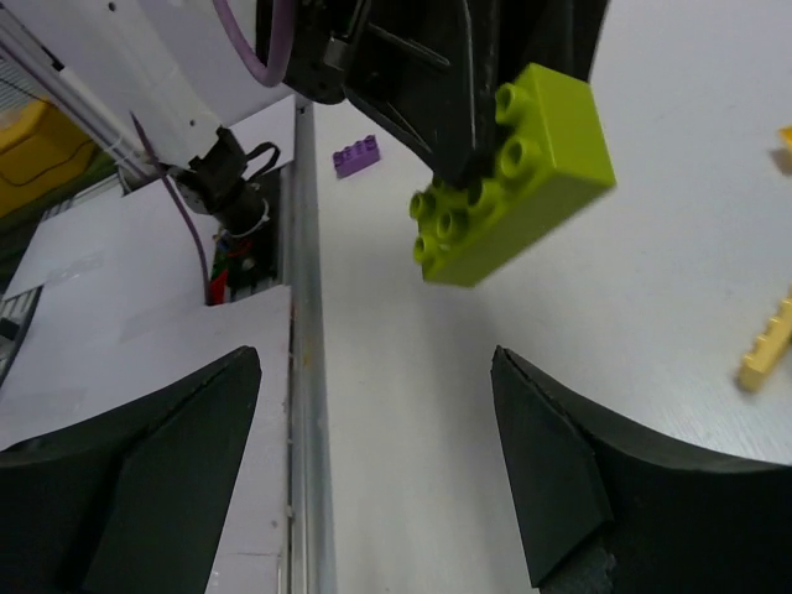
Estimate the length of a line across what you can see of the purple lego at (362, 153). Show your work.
True size ≈ 6.0 cm
Endpoints: (335, 167), (377, 146)
Size in the image = √((377 − 335)² + (167 − 146)²) = 47 px
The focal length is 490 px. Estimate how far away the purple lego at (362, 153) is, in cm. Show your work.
Distance from the camera = focal length × true size / size in the image = 490 × 6.0 / 47 = 62.6 cm
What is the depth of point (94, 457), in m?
0.068
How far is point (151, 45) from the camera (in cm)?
42.4
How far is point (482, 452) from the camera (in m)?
0.369
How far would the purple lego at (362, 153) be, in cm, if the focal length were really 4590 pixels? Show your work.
Distance from the camera = focal length × true size / size in the image = 4590 × 6.0 / 47 = 586.0 cm
